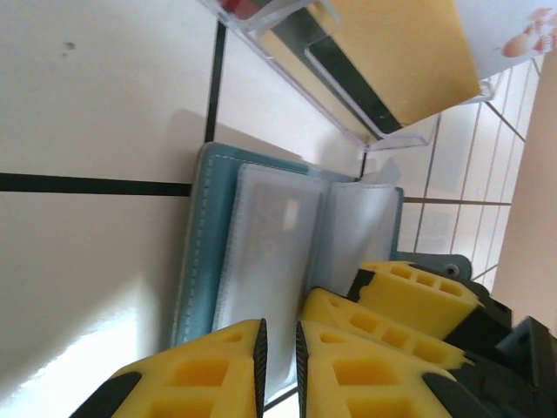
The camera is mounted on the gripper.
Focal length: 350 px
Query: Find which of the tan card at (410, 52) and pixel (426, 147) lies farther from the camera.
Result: pixel (426, 147)
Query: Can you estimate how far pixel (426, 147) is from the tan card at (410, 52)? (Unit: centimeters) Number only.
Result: 13.7
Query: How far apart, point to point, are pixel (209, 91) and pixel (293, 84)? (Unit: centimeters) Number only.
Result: 3.9
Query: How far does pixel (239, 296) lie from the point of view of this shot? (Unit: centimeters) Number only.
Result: 11.3
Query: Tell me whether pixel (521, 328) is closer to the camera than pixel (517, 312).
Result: Yes
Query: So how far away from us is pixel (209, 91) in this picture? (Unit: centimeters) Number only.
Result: 10.6
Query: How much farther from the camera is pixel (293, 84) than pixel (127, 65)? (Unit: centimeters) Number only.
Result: 4.4
